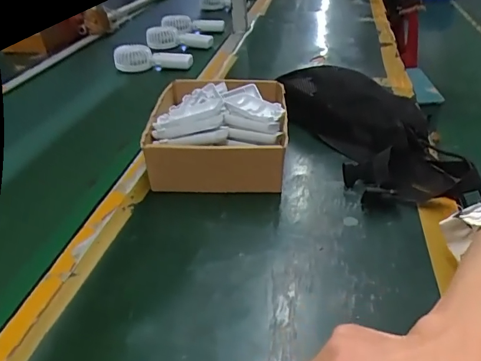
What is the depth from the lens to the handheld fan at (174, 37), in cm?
109.6
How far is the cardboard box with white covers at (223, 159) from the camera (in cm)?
59.2
